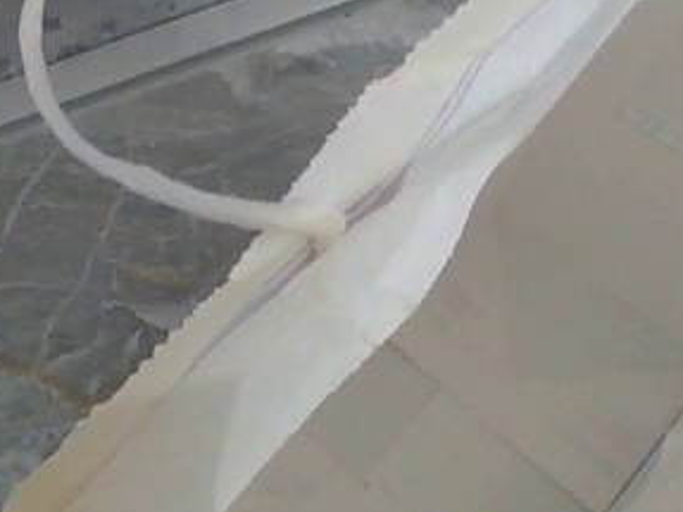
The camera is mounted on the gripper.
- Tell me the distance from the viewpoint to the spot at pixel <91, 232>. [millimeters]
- 401 millimeters
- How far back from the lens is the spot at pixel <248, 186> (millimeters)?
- 410 millimeters
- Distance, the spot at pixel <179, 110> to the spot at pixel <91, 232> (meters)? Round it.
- 0.07 meters
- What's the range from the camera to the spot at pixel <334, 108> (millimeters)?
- 424 millimeters
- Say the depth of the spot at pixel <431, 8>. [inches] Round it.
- 17 inches
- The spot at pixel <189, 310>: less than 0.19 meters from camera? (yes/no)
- no
